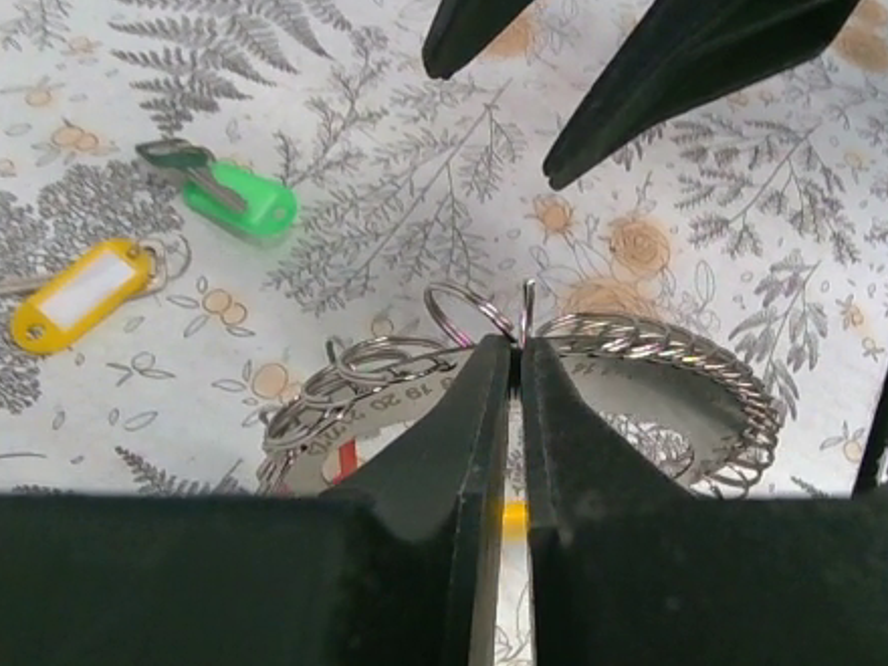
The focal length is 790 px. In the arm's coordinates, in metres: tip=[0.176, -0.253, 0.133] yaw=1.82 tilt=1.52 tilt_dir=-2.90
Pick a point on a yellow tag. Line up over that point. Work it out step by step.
Yellow tag: pixel (116, 271)
Going straight down, the gripper lands at: (433, 541)
Gap right in the image ≈ -0.117 m
Gap up in the image ≈ 0.081 m
Image right, in the arm's axes = (cos(yaw), sin(yaw)) = (cos(1.82), sin(1.82)) = (-0.247, 0.969)
Image up, in the arm's axes = (-sin(yaw), cos(yaw)) = (-0.969, -0.247)
Move = gap right · image right + gap up · image up = -0.117 · (-0.247, 0.969) + 0.081 · (-0.969, -0.247) = (-0.050, -0.133) m
Target = tip + move = (0.176, -0.253) + (-0.050, -0.133) = (0.126, -0.386) m
Length of the move = √((-0.050)² + (-0.133)²) = 0.142 m
Already lined up (within 0.02 m)? 0.142 ≥ 0.02, so no
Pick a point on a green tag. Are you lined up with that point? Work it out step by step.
Green tag: pixel (269, 202)
Going straight down, the gripper lands at: (433, 541)
Gap right in the image ≈ -0.071 m
Gap up in the image ≈ 0.113 m
Image right, in the arm's axes = (cos(yaw), sin(yaw)) = (cos(1.82), sin(1.82)) = (-0.247, 0.969)
Image up, in the arm's axes = (-sin(yaw), cos(yaw)) = (-0.969, -0.247)
Move = gap right · image right + gap up · image up = -0.071 · (-0.247, 0.969) + 0.113 · (-0.969, -0.247) = (-0.092, -0.097) m
Target = tip + move = (0.176, -0.253) + (-0.092, -0.097) = (0.084, -0.350) m
Length of the move = √((-0.092)² + (-0.097)²) = 0.134 m
Lined up (within 0.02 m)? 0.134 ≥ 0.02, so no
